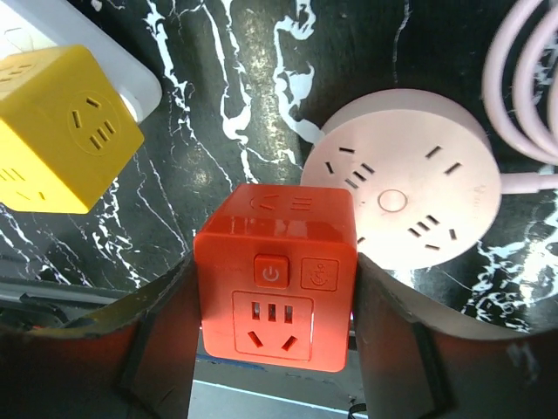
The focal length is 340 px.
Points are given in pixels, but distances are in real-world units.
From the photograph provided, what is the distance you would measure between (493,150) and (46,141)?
0.21 metres

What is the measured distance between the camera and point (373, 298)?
0.11 metres

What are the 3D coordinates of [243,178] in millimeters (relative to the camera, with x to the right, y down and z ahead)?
(-27, -24, 236)

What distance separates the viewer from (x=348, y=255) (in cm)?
11.6

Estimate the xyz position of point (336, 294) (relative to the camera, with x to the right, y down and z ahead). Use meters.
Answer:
(0.019, 0.029, 0.121)

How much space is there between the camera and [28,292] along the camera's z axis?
0.45 m

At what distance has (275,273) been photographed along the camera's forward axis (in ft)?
0.39

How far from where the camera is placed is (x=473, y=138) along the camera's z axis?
15.0 centimetres

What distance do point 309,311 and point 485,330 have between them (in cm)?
6.7

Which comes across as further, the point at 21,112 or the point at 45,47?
the point at 45,47

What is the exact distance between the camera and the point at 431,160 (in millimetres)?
161

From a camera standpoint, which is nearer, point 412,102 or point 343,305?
point 343,305

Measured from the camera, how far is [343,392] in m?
0.36

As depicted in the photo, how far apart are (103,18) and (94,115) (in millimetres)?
70

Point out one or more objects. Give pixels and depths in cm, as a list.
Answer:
- red cube plug (275, 262): 11.7 cm
- round pink socket (410, 192): 17.4 cm

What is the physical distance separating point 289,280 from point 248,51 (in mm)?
129

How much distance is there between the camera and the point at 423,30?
155 mm

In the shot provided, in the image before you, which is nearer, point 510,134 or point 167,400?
point 167,400
